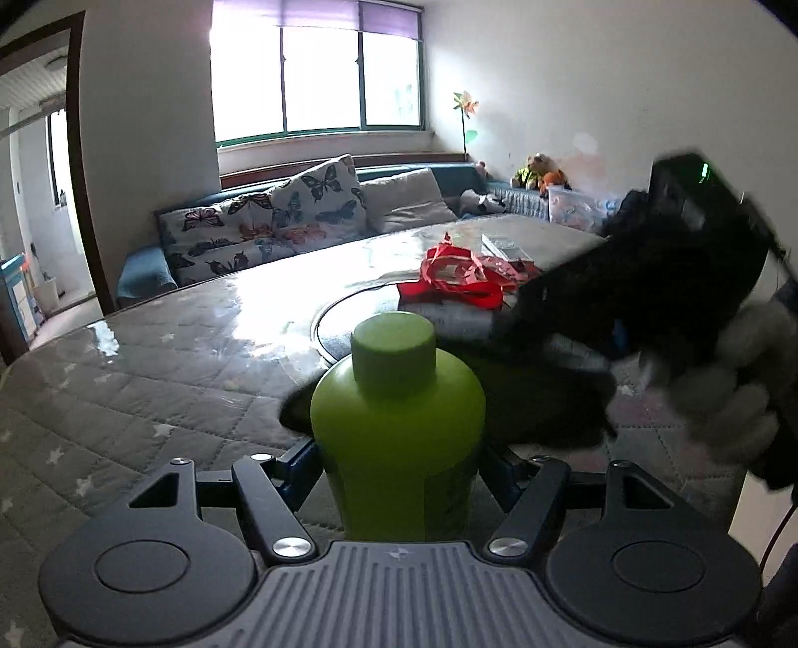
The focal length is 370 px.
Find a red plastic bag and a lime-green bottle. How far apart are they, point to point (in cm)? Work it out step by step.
Red plastic bag: at (464, 279), depth ≈ 48.0 cm
Lime-green bottle: at (398, 439), depth ≈ 10.0 cm
Difference across the image ≈ 14.6 cm
Depth difference = 48.0 - 10.0 = 38.0 cm
Distance = √(difference across the image² + depth difference²) = √(14.6² + 38.0²) = 40.7 cm
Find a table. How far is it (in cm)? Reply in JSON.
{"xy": [150, 369], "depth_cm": 31.4}
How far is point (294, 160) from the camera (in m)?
2.36
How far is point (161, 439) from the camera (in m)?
0.23
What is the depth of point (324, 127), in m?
2.49
